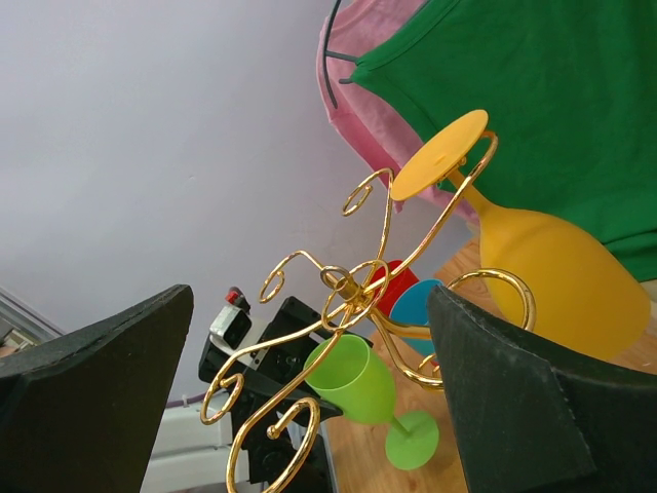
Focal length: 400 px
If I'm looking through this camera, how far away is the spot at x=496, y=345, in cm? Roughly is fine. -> Around 9 centimetres
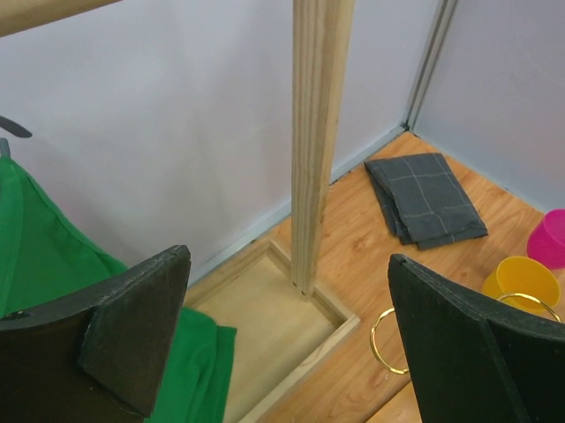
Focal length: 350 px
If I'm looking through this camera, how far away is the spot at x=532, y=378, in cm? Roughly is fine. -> Around 6 centimetres
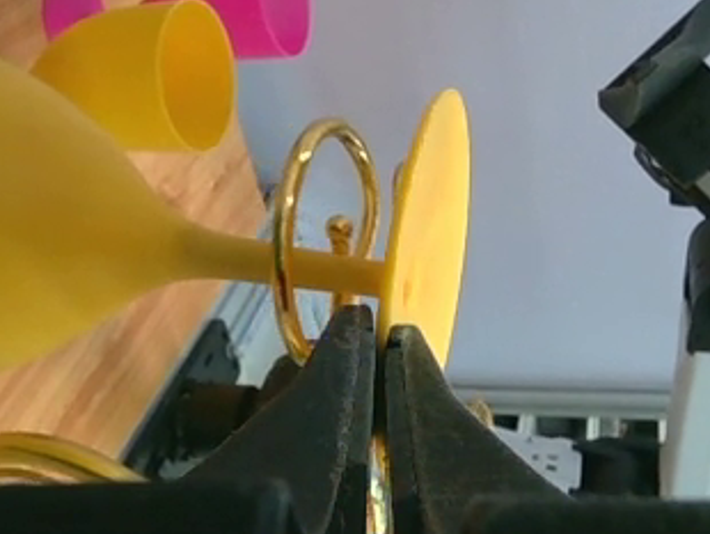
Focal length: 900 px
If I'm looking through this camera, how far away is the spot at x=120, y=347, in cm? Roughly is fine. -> Around 70 centimetres
